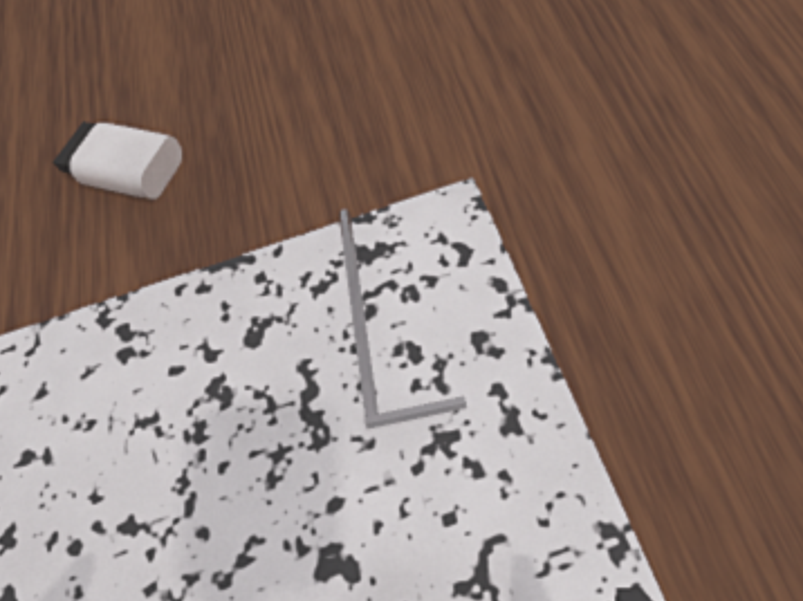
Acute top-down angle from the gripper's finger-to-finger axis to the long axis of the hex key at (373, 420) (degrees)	82
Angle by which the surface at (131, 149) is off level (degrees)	0
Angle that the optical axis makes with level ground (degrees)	57
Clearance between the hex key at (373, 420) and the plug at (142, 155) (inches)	2.8
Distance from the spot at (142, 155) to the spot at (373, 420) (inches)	5.3
